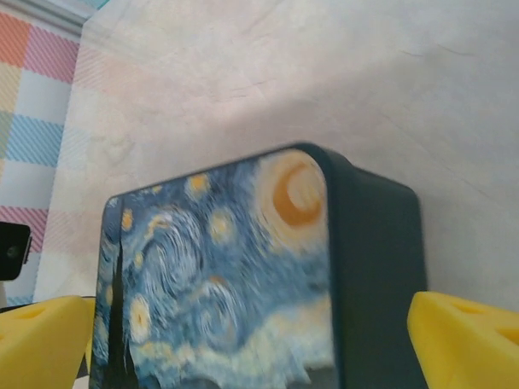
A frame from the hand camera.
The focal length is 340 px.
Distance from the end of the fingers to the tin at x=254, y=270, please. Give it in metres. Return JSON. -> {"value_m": 0.022}
